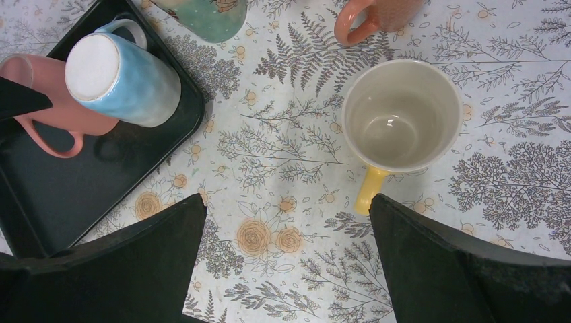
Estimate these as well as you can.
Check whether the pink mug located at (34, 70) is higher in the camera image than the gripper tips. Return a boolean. True.
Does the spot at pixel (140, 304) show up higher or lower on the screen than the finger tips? The spot at pixel (140, 304) is lower in the picture.
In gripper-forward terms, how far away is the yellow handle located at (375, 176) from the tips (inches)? Roughly 1.9 inches ahead of the tips.
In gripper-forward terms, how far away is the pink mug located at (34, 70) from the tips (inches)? Roughly 7.5 inches ahead of the tips.
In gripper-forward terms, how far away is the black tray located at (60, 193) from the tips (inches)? Roughly 5.8 inches ahead of the tips.
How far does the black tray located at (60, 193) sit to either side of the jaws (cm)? 32.3 centimetres to the left.
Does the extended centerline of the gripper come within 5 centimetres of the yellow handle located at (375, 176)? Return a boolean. False
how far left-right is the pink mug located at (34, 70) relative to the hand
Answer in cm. Just about 27.0 centimetres to the left.
